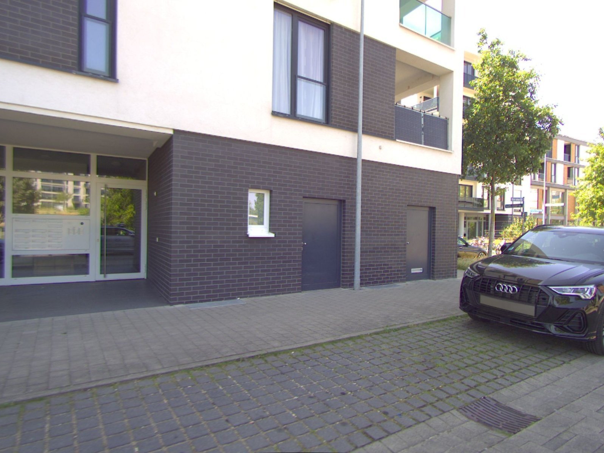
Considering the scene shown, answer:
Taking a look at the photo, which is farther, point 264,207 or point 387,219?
point 387,219

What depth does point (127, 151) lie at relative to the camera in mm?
9067

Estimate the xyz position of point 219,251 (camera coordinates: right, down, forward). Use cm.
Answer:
(-155, 46, 701)

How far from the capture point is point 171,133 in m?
6.54

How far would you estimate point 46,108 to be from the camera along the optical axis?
554cm

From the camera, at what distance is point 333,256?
8.70 metres

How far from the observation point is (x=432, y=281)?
9.50 metres

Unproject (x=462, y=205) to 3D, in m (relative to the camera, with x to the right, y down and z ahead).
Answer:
(15.44, -1.96, 35.71)

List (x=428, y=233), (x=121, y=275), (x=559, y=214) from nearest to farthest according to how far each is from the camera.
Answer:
(x=121, y=275) < (x=428, y=233) < (x=559, y=214)

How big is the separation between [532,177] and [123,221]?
44773 mm

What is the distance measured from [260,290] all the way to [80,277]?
4.60m

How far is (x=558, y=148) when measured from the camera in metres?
46.7

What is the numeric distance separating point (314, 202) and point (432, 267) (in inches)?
173

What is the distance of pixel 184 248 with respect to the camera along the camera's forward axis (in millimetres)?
6700

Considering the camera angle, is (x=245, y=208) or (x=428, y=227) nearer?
(x=245, y=208)

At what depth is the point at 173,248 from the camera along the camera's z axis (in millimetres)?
6569

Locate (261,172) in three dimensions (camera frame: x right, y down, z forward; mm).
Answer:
(-823, -1046, 7466)

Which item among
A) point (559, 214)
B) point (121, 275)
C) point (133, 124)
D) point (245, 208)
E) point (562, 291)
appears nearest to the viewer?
point (562, 291)

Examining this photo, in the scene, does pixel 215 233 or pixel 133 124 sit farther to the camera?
pixel 215 233

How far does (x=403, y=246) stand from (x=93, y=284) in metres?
7.78

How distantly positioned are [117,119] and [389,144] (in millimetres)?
6221

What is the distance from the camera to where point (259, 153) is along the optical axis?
746cm

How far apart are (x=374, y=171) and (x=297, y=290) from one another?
3.52 metres
